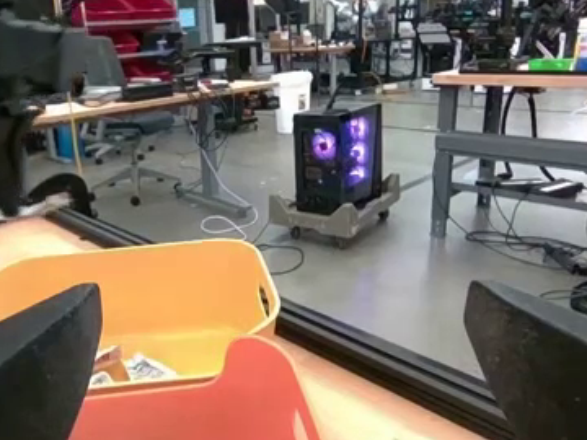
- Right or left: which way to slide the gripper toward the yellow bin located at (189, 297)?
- The yellow bin? left.
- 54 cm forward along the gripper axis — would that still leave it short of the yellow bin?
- nope
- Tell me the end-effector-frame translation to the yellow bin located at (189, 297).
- Move the gripper 4.4 cm to the left, 16.9 cm down and 29.5 cm forward.
